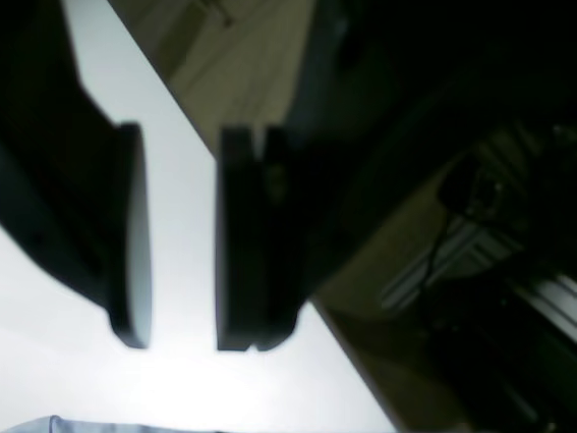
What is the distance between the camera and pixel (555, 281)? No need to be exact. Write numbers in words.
Eight hundred sixty-nine millimetres
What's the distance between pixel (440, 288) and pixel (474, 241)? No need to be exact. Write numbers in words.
Ninety-four millimetres
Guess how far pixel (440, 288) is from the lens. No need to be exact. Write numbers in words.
Nine hundred sixty-five millimetres
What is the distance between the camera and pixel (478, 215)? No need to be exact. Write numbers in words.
Nine hundred thirty-eight millimetres
